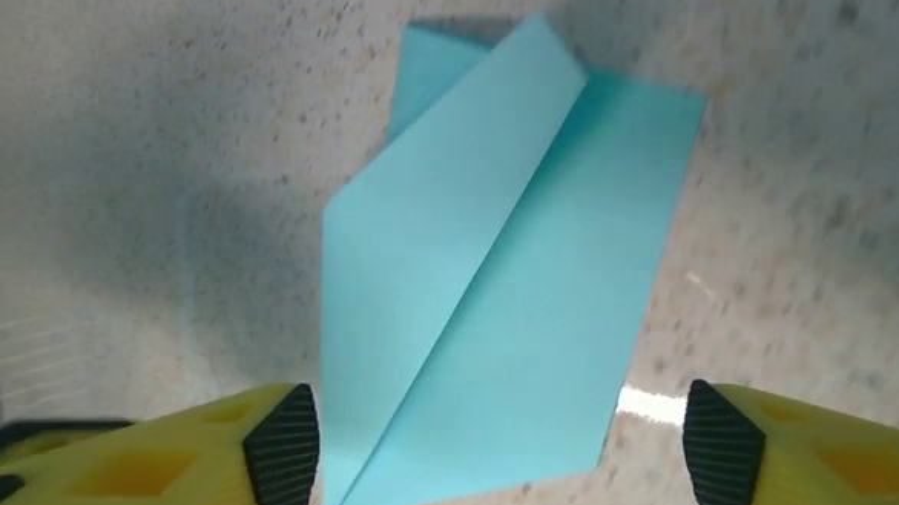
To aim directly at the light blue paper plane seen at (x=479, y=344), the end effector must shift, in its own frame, down.
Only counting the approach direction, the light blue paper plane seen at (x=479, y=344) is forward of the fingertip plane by 69 mm.
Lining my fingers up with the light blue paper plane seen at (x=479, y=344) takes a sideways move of 6 mm left.
